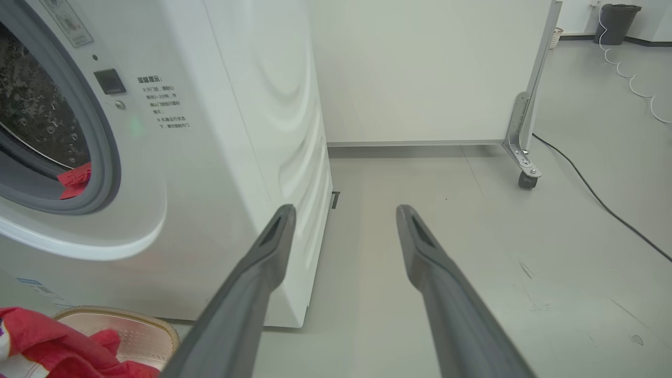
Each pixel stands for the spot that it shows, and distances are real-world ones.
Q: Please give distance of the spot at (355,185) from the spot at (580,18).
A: 3277 millimetres
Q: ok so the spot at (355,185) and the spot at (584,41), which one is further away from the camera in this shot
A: the spot at (584,41)
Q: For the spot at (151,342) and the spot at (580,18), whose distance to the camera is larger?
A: the spot at (580,18)
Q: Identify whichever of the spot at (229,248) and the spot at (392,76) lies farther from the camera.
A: the spot at (392,76)
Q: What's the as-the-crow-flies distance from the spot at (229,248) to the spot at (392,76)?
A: 686 millimetres
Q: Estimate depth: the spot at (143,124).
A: 243 millimetres
